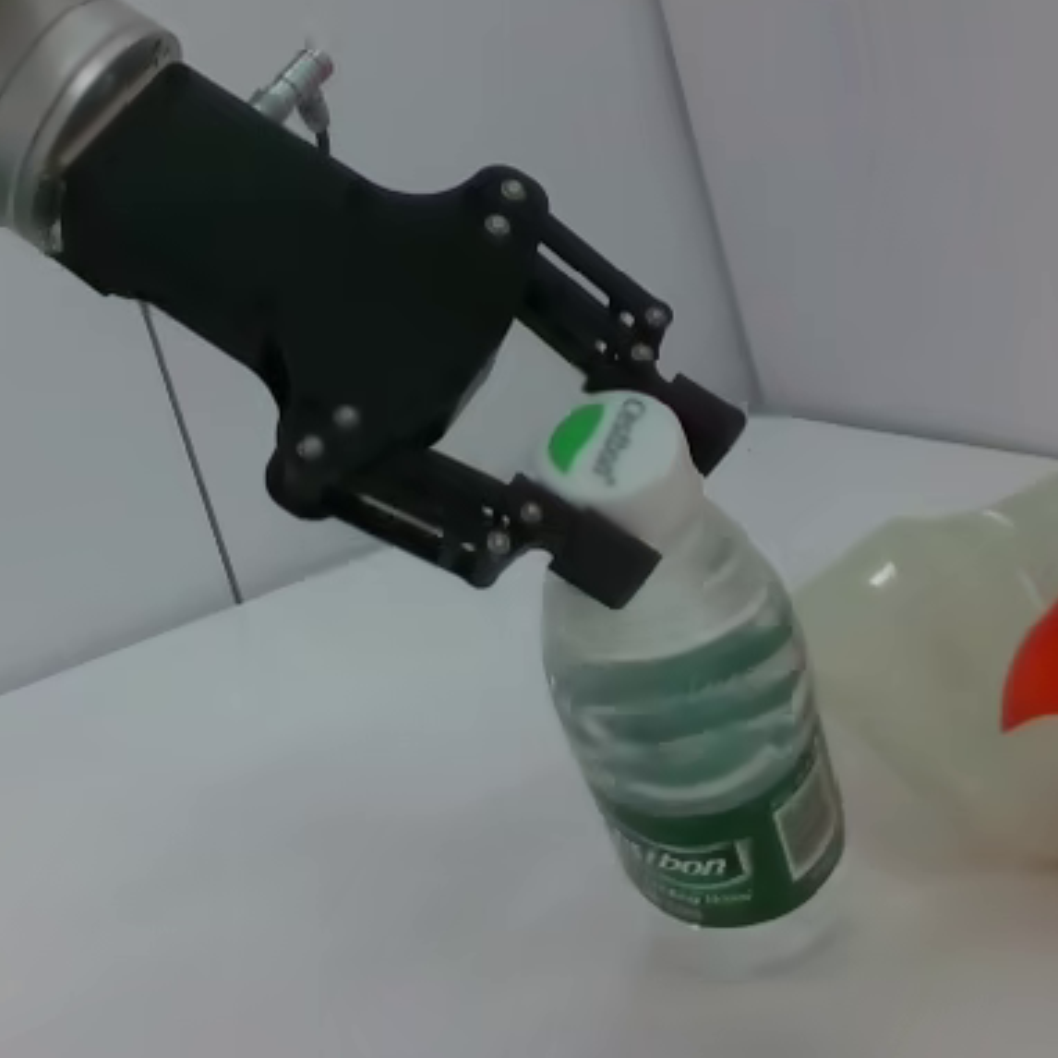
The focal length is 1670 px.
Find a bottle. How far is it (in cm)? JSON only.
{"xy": [682, 696], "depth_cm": 41.2}
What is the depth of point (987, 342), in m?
0.791
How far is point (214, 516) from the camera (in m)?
0.920
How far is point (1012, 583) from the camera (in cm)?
54.2
